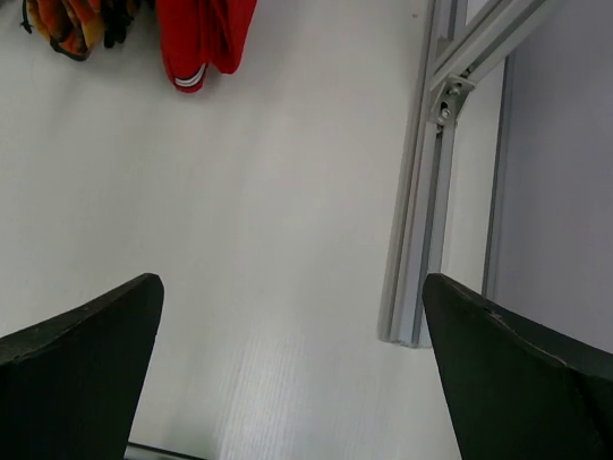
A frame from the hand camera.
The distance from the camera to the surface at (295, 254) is 46 cm.
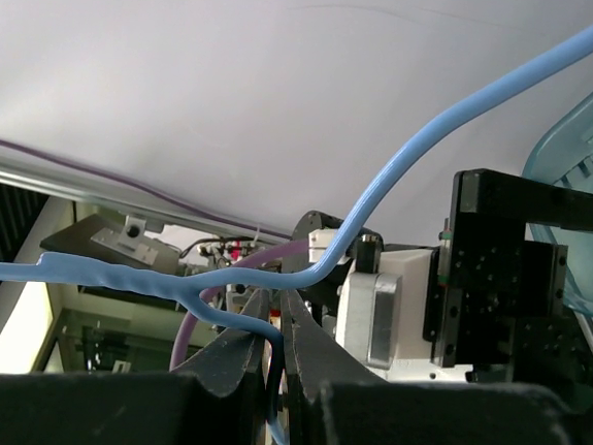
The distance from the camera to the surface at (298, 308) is 12 cm.
